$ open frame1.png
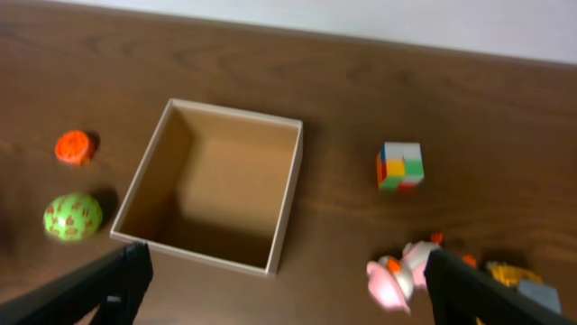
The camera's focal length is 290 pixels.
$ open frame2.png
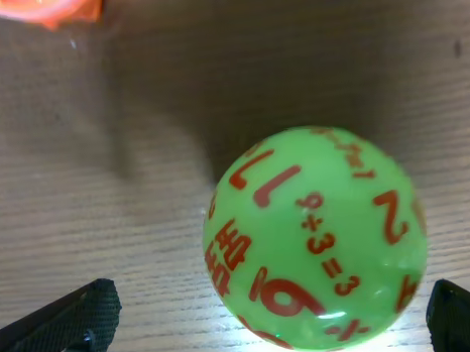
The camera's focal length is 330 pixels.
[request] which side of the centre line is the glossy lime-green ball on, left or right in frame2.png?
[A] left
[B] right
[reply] B
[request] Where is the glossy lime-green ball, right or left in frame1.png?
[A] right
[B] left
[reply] B
